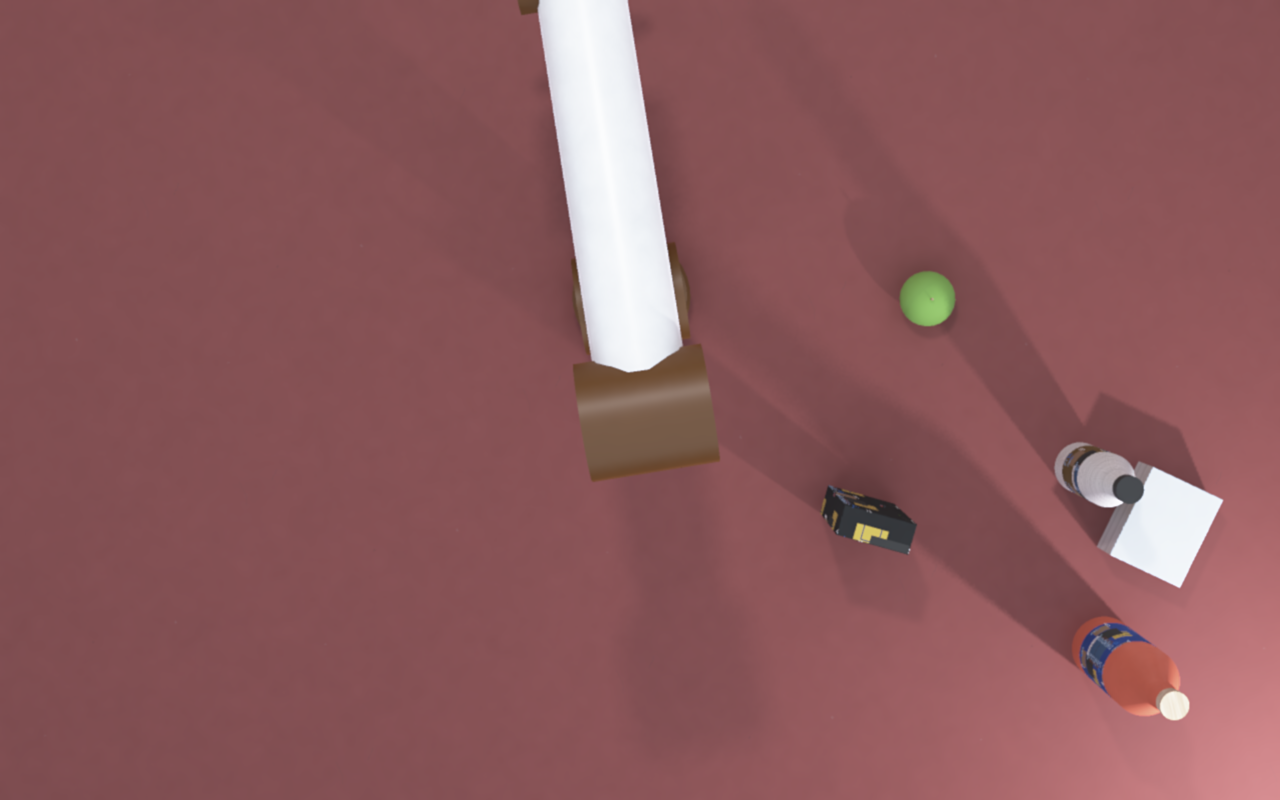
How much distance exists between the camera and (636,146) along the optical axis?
1.658 m

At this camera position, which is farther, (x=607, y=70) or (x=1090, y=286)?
(x=1090, y=286)

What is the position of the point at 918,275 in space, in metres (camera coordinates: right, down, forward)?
(0.323, -0.144, 2.189)

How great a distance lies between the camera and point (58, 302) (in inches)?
87.86

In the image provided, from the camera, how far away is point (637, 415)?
63.26 inches

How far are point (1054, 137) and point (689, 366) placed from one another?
798 mm

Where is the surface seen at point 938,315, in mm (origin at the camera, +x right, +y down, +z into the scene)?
(345, -98, 2181)

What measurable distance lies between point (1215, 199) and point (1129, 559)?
0.437 metres

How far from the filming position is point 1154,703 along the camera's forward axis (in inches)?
78.21

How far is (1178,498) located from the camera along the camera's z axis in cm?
218.5

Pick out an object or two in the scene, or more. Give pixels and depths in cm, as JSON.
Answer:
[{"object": "bottle", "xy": [1129, 668], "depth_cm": 205.5}]

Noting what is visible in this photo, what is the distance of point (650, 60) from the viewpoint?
2.213 metres

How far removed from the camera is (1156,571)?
7.186ft

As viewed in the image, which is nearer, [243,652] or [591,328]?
[591,328]

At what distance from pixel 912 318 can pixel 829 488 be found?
8.75 inches

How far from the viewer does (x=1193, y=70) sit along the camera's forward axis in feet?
7.264

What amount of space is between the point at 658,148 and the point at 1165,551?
2.474 ft
